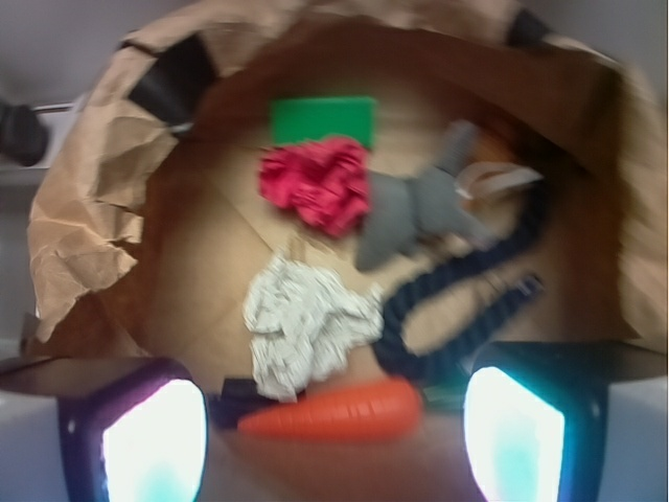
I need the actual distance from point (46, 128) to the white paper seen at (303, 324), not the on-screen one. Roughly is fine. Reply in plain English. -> The 3D distance between point (46, 128) and the white paper seen at (303, 324) comes to 10 inches.
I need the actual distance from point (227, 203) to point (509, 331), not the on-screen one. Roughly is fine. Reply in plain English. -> The 3D distance between point (227, 203) and point (509, 331) comes to 7 inches.
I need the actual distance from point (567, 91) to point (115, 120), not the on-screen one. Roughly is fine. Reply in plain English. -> The 3D distance between point (567, 91) and point (115, 120) comes to 7 inches.
